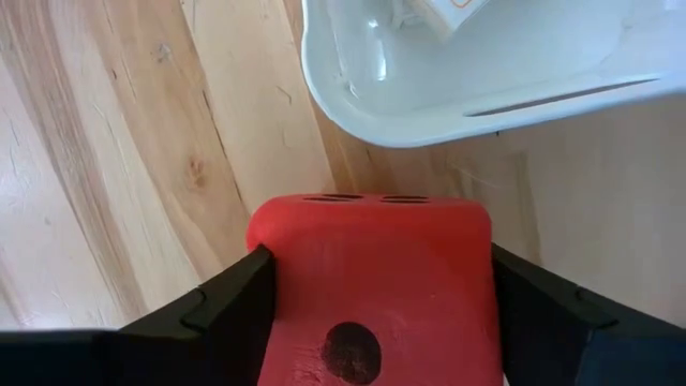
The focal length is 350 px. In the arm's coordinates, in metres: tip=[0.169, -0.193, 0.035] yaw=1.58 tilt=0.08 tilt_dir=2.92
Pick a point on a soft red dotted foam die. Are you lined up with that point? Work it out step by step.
Soft red dotted foam die: pixel (373, 281)
Where the gripper would land: (377, 256)
Offset right in the picture: about -0.004 m
Offset up in the picture: about 0.004 m
Picture right, in the arm's axes = (cos(yaw), sin(yaw)) = (cos(1.58), sin(1.58)) = (-0.009, 1.000)
Picture up, in the arm's axes = (-sin(yaw), cos(yaw)) = (-1.000, -0.009)
Move = offset right * picture right + offset up * picture up = -0.004 * (-0.009, 1.000) + 0.004 * (-1.000, -0.009) = (-0.004, -0.004) m
Target = tip + move = (0.169, -0.193) + (-0.004, -0.004) = (0.165, -0.197) m
Length of the move = sqrt((-0.004)^2 + (-0.004)^2) = 0.006 m
Lined up (within 0.02 m)? 0.006 < 0.02, so yes
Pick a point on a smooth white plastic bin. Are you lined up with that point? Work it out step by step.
Smooth white plastic bin: pixel (471, 74)
Where the gripper would land: (377, 256)
Offset right in the picture: about 0.040 m
Offset up in the picture: about 0.057 m
Picture right, in the arm's axes = (cos(yaw), sin(yaw)) = (cos(1.58), sin(1.58)) = (-0.009, 1.000)
Picture up, in the arm's axes = (-sin(yaw), cos(yaw)) = (-1.000, -0.009)
Move = offset right * picture right + offset up * picture up = 0.040 * (-0.009, 1.000) + 0.057 * (-1.000, -0.009) = (-0.057, 0.039) m
Target = tip + move = (0.169, -0.193) + (-0.057, 0.039) = (0.112, -0.154) m
Length of the move = sqrt((-0.057)^2 + 0.039^2) = 0.069 m
Lined up (within 0.02 m)? 0.069 >= 0.02, so no
